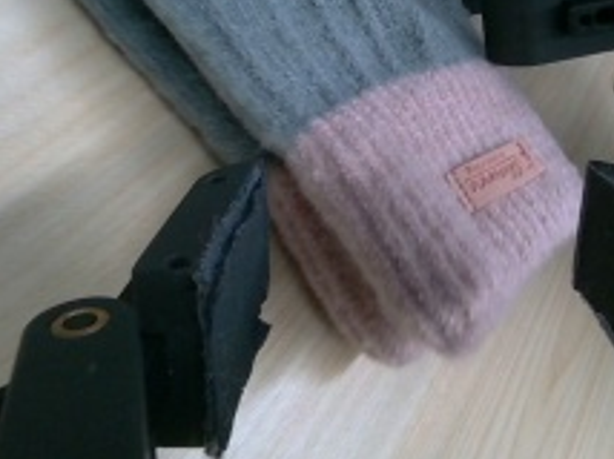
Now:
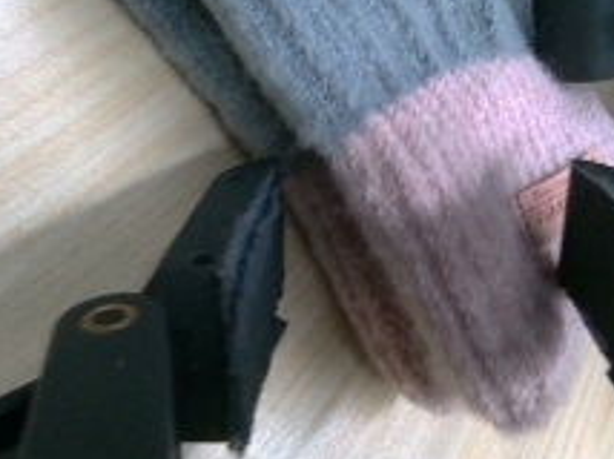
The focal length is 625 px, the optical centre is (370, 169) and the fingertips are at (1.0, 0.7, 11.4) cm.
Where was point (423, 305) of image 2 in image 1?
[366, 257]
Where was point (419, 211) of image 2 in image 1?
[354, 184]
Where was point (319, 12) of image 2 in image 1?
[271, 51]
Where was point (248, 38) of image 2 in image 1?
[217, 72]
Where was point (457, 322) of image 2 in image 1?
[393, 267]
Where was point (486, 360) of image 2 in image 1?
[418, 294]
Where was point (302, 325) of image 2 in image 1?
[276, 303]
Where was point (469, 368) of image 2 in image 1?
[406, 303]
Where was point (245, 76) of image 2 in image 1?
[218, 102]
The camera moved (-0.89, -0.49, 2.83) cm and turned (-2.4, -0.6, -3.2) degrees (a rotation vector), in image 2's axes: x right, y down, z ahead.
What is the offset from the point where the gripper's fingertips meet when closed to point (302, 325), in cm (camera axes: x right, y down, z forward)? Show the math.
Same point in image 1: (276, 303)
Lens distortion: small
With the camera's turn undone = (276, 303) rotated by (2.4, 0.6, 3.2) degrees = (277, 270)
Parallax in y = 270 - 325 = -55 px
Pixels from centre = 270 - 169 = 101 px
Depth = (focal length * move down - pixels from centre * move ahead) / parallax = (625 * (-0.49) - 101 * 2.83) / (-55) = (-306.25 - 285.83) / (-55) = -592.08 / (-55) = 10.8 cm
Right of the camera = (x - centre x) * depth / focal length = (302 - 370) * 10.8 / 625 = -1.2 cm
Down from the camera = (y - centre y) * depth / focal length = (325 - 169) * 10.8 / 625 = 2.7 cm
Offset = (right, down, depth) - fingertips = (-1.2, 2.7, 10.8) - (1.0, 0.7, 11.4) = (-2.2, 2.0, -0.6) cm
If I closed now, would that point be between the fingertips? maybe
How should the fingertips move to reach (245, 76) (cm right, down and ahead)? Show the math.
Same point in image 1: (218, 102)
Lens distortion: small, but the point shifts too little to triangulate reliably
Depth ~ 10.7 cm
Right of the camera = (x - centre x) * depth / focal length = (245 - 370) * 10.7 / 625 = -2.1 cm
Down from the camera = (y - centre y) * depth / focal length = (76 - 169) * 10.7 / 625 = -1.6 cm
Offset = (right, down, depth) - fingertips = (-2.1, -1.6, 10.7) - (1.0, 0.7, 11.4) = (-3.1, -2.3, -0.7) cm
If I closed now, would that point be between the fingertips? no
